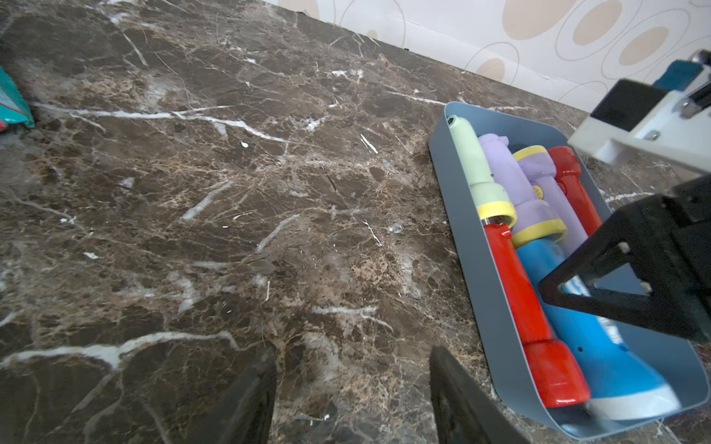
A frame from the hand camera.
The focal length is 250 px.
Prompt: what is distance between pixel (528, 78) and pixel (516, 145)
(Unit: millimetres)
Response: I'd say 235 millimetres.

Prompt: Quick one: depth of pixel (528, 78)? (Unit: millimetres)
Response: Pixel (528, 78) sits about 460 millimetres away.

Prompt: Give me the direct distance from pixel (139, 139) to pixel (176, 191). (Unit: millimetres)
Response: It comes to 51 millimetres.

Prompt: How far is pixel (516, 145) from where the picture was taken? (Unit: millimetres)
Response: The depth is 325 millimetres.

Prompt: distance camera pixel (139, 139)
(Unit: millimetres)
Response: 186 millimetres, roughly.

